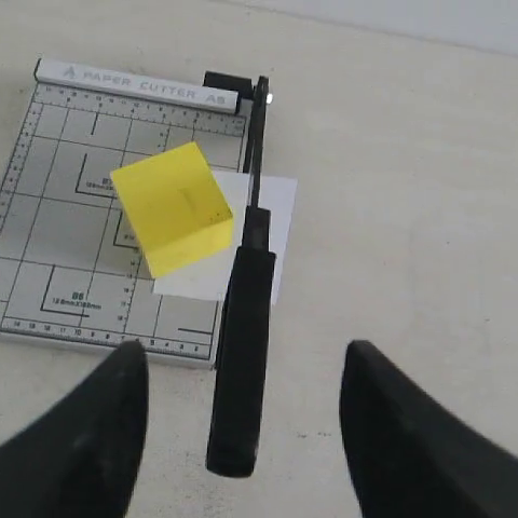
the yellow cube or the paper at (202, 280) closer to fingers yellow cube
